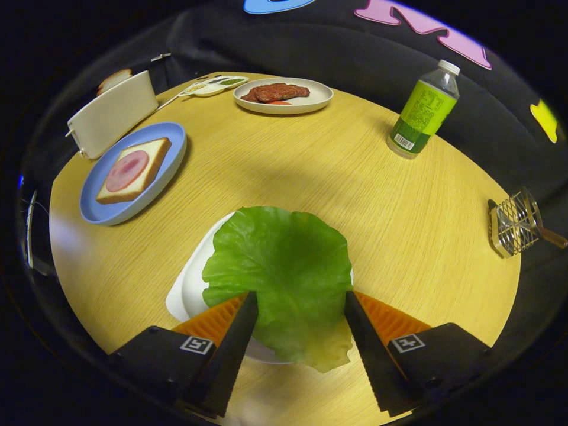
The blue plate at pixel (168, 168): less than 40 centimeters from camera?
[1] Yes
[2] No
1
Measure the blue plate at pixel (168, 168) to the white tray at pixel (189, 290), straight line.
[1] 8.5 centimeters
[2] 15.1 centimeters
2
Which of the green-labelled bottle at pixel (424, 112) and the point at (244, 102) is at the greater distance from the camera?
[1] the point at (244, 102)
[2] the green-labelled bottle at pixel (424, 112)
1
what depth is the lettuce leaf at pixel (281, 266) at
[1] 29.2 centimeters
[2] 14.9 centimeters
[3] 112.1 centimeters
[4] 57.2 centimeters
2
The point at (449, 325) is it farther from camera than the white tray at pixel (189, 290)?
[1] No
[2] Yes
1
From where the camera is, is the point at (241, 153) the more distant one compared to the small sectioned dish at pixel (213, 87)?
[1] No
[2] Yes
1
